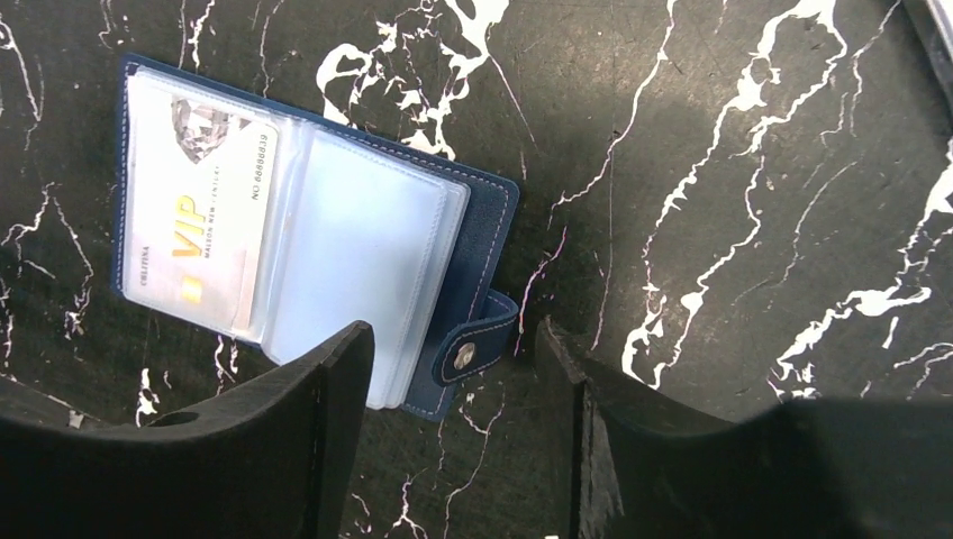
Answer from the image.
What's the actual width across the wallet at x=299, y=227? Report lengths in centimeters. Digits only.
9.7
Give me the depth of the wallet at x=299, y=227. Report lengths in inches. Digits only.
7.1
